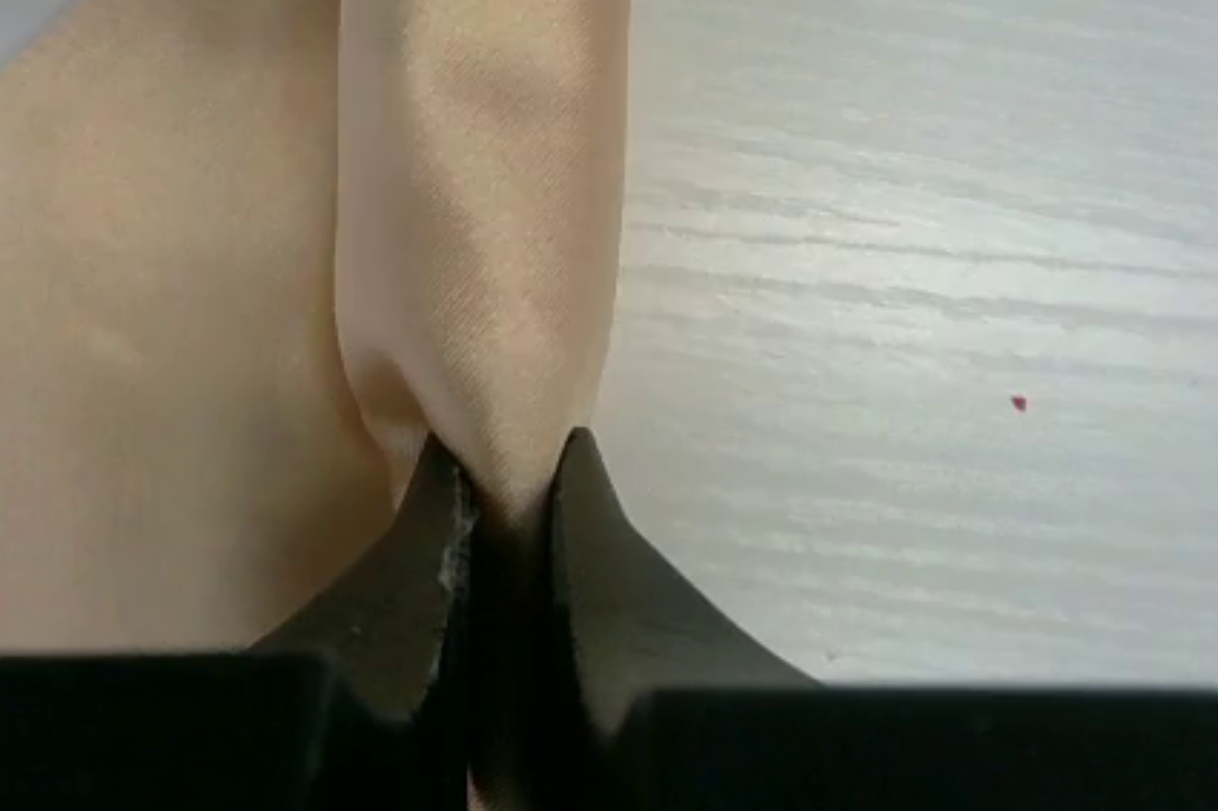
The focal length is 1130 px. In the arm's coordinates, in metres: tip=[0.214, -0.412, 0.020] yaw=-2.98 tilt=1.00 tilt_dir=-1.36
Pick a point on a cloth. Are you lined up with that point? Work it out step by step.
Cloth: pixel (113, 376)
Where the gripper would land, going straight down: (520, 456)
Error right in the picture ≈ -0.059 m
Error up in the picture ≈ 0.012 m
Picture right, in the arm's axes = (cos(yaw), sin(yaw)) = (cos(-2.98), sin(-2.98)) = (-0.987, -0.161)
Picture up, in the arm's axes = (-sin(yaw), cos(yaw)) = (0.161, -0.987)
Move = error right × picture right + error up × picture up = -0.059 × (-0.987, -0.161) + 0.012 × (0.161, -0.987) = (0.060, -0.002) m
New position = tip + move = (0.214, -0.412) + (0.060, -0.002) = (0.274, -0.414) m
Length of the move = √(0.060² + (-0.002)²) = 0.060 m
Lined up (within 0.02 m)? 0.060 ≥ 0.02, so no
